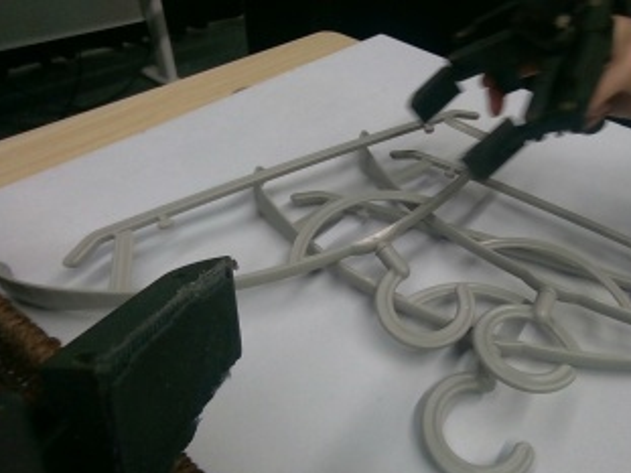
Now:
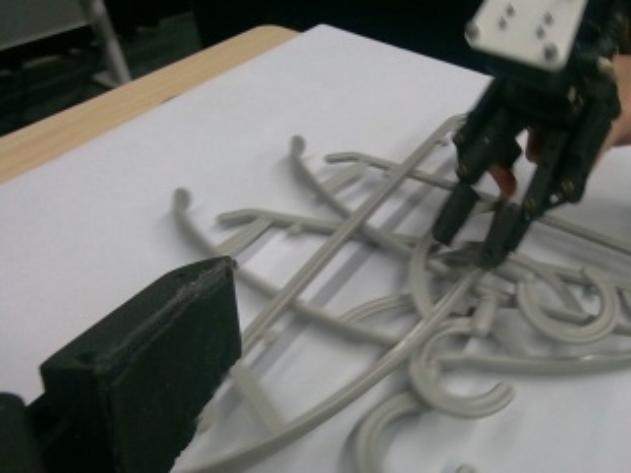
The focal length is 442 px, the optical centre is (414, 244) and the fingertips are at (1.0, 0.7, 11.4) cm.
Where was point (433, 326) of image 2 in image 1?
[495, 309]
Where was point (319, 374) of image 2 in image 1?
[391, 348]
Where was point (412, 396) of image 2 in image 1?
[474, 376]
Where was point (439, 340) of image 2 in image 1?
[501, 322]
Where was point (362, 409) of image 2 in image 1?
[428, 383]
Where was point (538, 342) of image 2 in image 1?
[592, 337]
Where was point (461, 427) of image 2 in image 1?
[519, 409]
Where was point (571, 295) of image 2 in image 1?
[623, 296]
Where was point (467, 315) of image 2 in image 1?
[527, 303]
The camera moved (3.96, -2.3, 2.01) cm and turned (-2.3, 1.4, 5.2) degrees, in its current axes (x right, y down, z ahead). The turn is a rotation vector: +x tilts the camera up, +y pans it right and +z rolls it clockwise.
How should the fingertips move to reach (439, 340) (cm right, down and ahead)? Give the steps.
Same point in image 1: (501, 322)
Lens distortion: small
Corrected for the turn = (501, 322) rotated by (2.3, -1.4, -5.2) degrees = (495, 296)
Disparity in x = 495 - 439 = 56 px
Pixels from centre = 495 - 414 = 81 px
Depth = (focal length * move right - pixels from centre * move ahead) / disparity = (442 * 3.96 - 81 * 2.01) / 56 = (1750.32 - 162.81) / 56 = 1587.51 / 56 = 28.3 cm
Right of the camera = (x - centre x) * depth / focal length = (439 - 414) * 28.3 / 442 = 1.6 cm
Down from the camera = (y - centre y) * depth / focal length = (340 - 244) * 28.3 / 442 = 6.1 cm
Offset = (right, down, depth) - fingertips = (1.6, 6.1, 28.3) - (1.0, 0.7, 11.4) = (0.6, 5.4, 16.9) cm
Between the fingers? no
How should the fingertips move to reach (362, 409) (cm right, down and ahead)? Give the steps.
Same point in image 1: (428, 383)
Lens distortion: small
Corrected for the turn = (428, 383) rotated by (2.3, -1.4, -5.2) degrees = (429, 362)
Disparity in x = 429 - 362 = 67 px
Pixels from centre = 429 - 414 = 15 px
Depth = (focal length * move right - pixels from centre * move ahead) / disparity = (442 * 3.96 - 15 * 2.01) / 67 = (1750.32 - 30.15) / 67 = 1720.17 / 67 = 25.7 cm
Right of the camera = (x - centre x) * depth / focal length = (362 - 414) * 25.7 / 442 = -3.0 cm
Down from the camera = (y - centre y) * depth / focal length = (409 - 244) * 25.7 / 442 = 9.6 cm
Offset = (right, down, depth) - fingertips = (-3.0, 9.6, 25.7) - (1.0, 0.7, 11.4) = (-4.0, 8.9, 14.3) cm
Between the fingers? no
